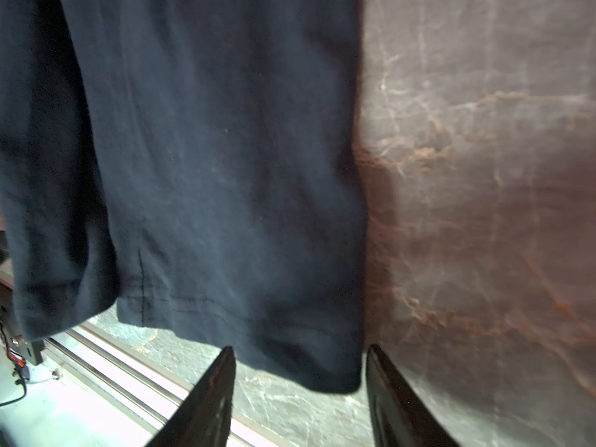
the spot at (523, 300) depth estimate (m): 0.08
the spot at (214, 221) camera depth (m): 0.10
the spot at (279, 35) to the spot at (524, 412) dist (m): 0.14
